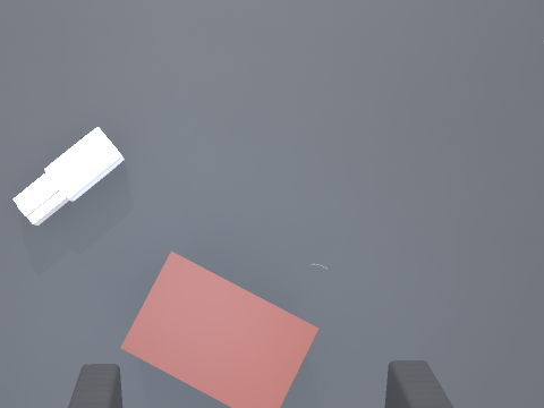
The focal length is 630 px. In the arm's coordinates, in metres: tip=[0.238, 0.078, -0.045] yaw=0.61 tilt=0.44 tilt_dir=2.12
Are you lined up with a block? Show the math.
Block: at (219, 337)
Where the gripper would land: (248, 379)
Offset right in the picture ≈ -0.008 m
Offset up in the picture ≈ 0.013 m
Picture right, in the arm's axes = (cos(yaw), sin(yaw)) = (cos(0.61), sin(0.61)) = (0.820, 0.573)
Picture up, in the arm's axes = (-sin(yaw), cos(yaw)) = (-0.573, 0.820)
Move = offset right * picture right + offset up * picture up = -0.008 * (0.820, 0.573) + 0.013 * (-0.573, 0.820) = (-0.014, 0.006) m
Target = tip + move = (0.238, 0.078) + (-0.014, 0.006) = (0.224, 0.084) m
Distance to move = sqrt((-0.014)^2 + 0.006^2) = 0.015 m
Lined up (within 0.02 m)? 0.015 < 0.02, so yes
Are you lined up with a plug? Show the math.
Plug: at (69, 176)
Where the gripper would land: (248, 379)
Offset right in the picture ≈ -0.058 m
Offset up in the picture ≈ 0.066 m
Picture right, in the arm's axes = (cos(yaw), sin(yaw)) = (cos(0.61), sin(0.61)) = (0.820, 0.573)
Picture up, in the arm's axes = (-sin(yaw), cos(yaw)) = (-0.573, 0.820)
Move = offset right * picture right + offset up * picture up = -0.058 * (0.820, 0.573) + 0.066 * (-0.573, 0.820) = (-0.085, 0.021) m
Target = tip + move = (0.238, 0.078) + (-0.085, 0.021) = (0.153, 0.099) m
Distance to move = sqrt((-0.085)^2 + 0.021^2) = 0.088 m
Lined up (within 0.02 m)? 0.088 >= 0.02, so no
